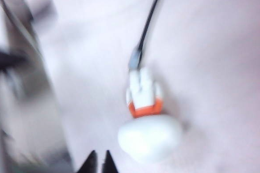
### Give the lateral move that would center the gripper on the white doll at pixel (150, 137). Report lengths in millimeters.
33 millimeters right

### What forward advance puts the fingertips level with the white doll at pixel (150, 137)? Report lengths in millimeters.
roughly 58 millimeters

